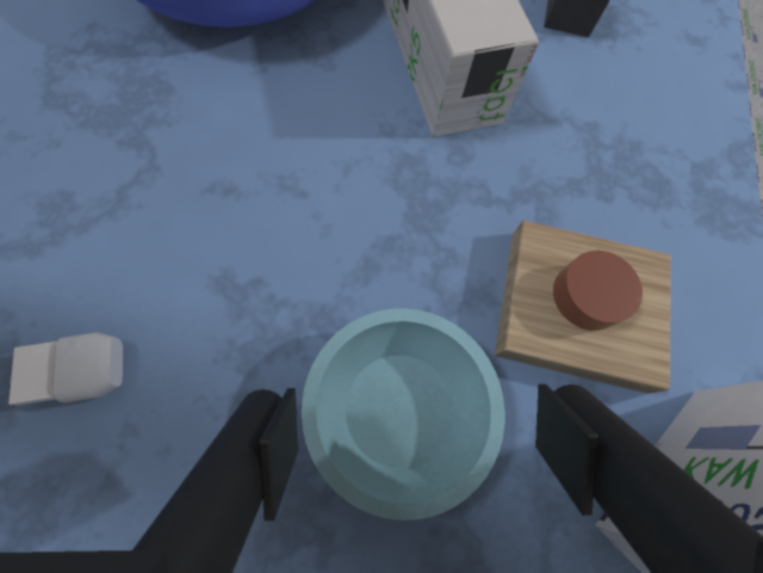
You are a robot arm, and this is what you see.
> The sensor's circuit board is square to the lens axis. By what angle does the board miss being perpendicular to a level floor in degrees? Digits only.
70
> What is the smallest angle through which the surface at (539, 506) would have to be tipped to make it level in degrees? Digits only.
0
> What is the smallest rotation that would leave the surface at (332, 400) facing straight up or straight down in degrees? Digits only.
57
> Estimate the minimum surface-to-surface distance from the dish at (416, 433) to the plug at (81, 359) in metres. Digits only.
0.070
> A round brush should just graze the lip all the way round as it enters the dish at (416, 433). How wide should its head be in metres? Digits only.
0.059
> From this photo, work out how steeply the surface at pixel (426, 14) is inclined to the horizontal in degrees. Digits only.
90
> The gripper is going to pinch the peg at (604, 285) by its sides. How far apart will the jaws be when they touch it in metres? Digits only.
0.028
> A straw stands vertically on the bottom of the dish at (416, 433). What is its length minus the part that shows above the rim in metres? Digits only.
0.016
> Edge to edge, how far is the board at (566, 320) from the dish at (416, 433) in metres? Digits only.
0.010
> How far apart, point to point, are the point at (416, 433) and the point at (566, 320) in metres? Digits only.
0.071
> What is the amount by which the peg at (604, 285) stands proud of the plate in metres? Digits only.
0.012
